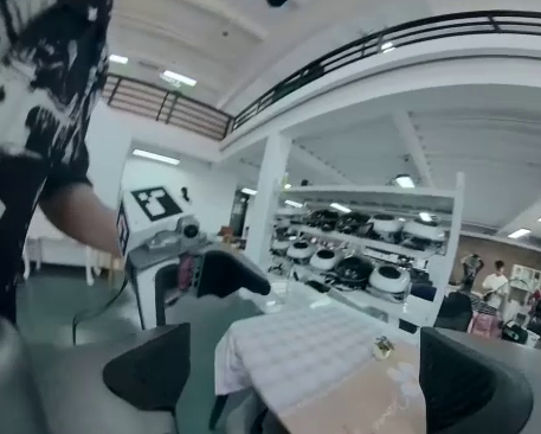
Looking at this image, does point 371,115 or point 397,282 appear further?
point 371,115

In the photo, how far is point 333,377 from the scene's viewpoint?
37.5 cm

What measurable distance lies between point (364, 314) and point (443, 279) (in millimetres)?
550

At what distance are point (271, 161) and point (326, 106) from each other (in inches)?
41.08

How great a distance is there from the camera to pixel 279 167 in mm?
2553

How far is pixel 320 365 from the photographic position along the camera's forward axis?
0.427m

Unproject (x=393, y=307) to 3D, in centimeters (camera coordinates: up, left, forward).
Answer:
(-64.5, -88.7, 100.0)

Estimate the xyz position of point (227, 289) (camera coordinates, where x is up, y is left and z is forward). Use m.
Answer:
(-0.106, 0.066, 0.251)

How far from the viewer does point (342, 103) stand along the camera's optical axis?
64.77 inches

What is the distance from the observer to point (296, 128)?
233.7cm

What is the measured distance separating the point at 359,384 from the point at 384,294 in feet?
3.132

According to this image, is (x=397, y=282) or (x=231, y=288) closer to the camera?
(x=231, y=288)

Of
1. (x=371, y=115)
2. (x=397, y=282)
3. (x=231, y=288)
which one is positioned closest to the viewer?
(x=231, y=288)

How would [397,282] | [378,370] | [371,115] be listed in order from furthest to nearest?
[371,115] → [397,282] → [378,370]

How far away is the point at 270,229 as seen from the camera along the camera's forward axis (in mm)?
2558

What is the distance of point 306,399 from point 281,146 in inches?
105.79

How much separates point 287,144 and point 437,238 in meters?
2.269

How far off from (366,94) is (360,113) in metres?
0.205

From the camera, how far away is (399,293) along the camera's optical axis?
103.0 centimetres

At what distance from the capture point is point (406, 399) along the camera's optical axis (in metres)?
0.256

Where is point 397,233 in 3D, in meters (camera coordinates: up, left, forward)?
(-0.096, -0.944, 1.134)

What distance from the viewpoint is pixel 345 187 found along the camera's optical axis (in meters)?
1.544

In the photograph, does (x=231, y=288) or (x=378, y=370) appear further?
(x=378, y=370)
